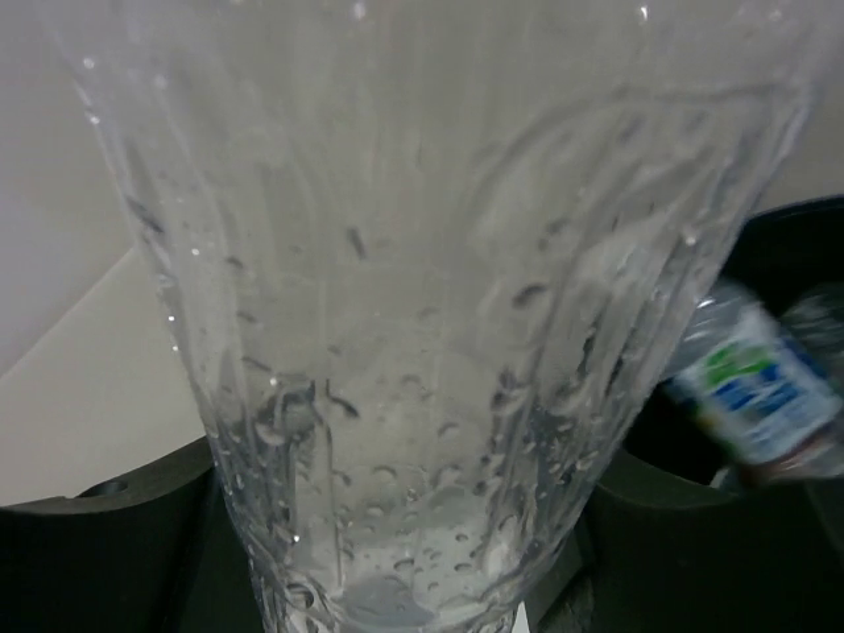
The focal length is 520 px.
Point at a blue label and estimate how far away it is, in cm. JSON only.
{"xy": [754, 387], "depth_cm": 26.5}
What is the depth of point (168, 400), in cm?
51.4
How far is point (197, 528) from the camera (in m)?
0.073
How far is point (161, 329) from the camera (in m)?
0.444
